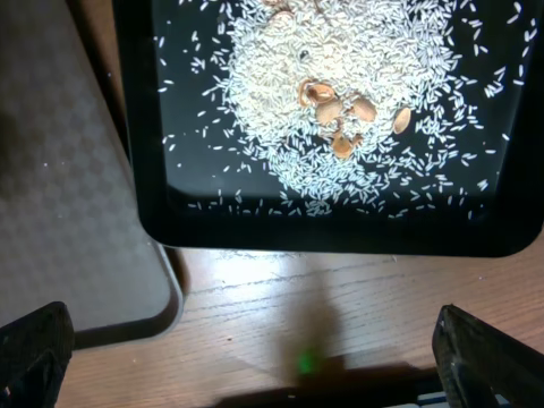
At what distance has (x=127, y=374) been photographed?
0.362m

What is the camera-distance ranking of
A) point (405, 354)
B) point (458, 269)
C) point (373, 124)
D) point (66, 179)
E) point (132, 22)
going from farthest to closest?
point (405, 354) > point (458, 269) > point (66, 179) > point (373, 124) > point (132, 22)

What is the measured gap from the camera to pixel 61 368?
88 millimetres

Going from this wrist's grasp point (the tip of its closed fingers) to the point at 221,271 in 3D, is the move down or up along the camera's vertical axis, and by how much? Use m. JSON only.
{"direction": "down", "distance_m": 0.023}

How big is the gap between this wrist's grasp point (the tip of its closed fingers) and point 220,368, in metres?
0.294

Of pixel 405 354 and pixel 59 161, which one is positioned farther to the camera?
pixel 405 354

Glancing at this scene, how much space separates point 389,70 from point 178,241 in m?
0.189

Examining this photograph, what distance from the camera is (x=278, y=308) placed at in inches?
12.90

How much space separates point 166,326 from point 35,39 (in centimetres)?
25.1

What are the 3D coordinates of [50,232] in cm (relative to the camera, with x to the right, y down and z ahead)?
(-19.1, 2.5, 30.4)

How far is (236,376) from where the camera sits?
360 millimetres

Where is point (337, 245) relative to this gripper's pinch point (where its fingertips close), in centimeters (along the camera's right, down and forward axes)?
(5.4, -0.4, 18.2)

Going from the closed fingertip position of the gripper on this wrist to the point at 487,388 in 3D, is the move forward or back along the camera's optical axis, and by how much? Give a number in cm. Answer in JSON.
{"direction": "back", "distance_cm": 2.1}

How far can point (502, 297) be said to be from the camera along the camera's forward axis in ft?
1.044

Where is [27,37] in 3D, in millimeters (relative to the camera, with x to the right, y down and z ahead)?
(-172, -117, 246)

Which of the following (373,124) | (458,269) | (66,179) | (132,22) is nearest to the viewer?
(132,22)

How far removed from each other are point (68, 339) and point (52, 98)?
9.15 inches

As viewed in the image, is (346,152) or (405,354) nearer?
(346,152)

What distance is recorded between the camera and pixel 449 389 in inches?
3.46

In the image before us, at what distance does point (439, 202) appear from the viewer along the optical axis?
28.5 centimetres

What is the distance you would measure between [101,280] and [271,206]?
169mm

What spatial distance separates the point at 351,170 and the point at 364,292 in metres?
0.111

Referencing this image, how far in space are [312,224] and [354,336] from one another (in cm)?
12.1

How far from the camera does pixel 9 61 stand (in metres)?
0.252

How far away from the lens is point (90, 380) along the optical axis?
1.203 feet

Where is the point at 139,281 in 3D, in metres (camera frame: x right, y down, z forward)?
(-0.117, 0.069, 0.320)

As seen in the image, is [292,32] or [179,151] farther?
[179,151]
